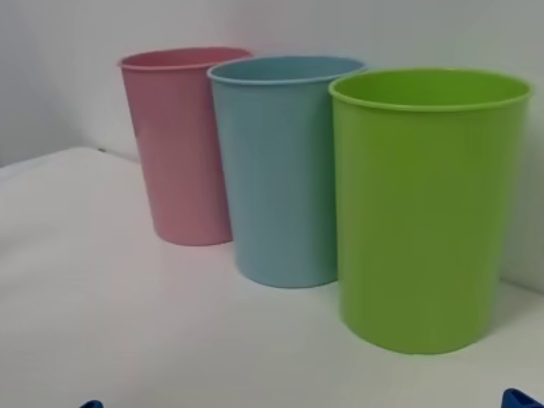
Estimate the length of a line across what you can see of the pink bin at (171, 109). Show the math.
Real size ≈ 26.2 cm
Edges: (183, 49), (183, 244)
Size in the image = 244 − 49 = 195 px
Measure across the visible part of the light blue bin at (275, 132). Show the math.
Real size ≈ 26.3 cm
Edges: (285, 57), (285, 287)
Size in the image = 287 − 57 = 230 px
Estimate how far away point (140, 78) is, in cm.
58.6
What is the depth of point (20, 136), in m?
1.304
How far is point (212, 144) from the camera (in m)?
0.615
